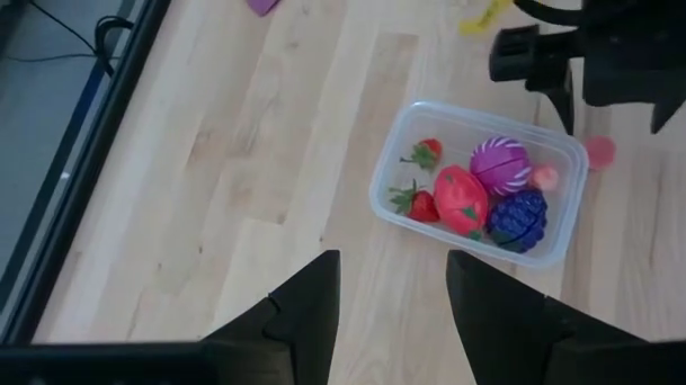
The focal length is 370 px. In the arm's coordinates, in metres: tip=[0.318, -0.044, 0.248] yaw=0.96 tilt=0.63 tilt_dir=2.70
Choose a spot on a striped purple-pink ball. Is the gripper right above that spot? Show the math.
Striped purple-pink ball: pixel (501, 164)
Where the gripper would land: (408, 295)
Offset right in the image ≈ 0.086 m
Offset up in the image ≈ 0.110 m
Image right, in the arm's axes = (cos(yaw), sin(yaw)) = (cos(0.96), sin(0.96)) = (0.574, 0.819)
Image up, in the arm's axes = (-sin(yaw), cos(yaw)) = (-0.819, 0.574)
Move = offset right × image right + offset up × image up = 0.086 × (0.574, 0.819) + 0.110 × (-0.819, 0.574) = (-0.041, 0.134) m
Goal = tip + move = (0.318, -0.044) + (-0.041, 0.134) = (0.277, 0.090) m
Distance to move = √((-0.041)² + 0.134²) = 0.140 m
Lined up (within 0.02 m)? 0.140 ≥ 0.02, so no
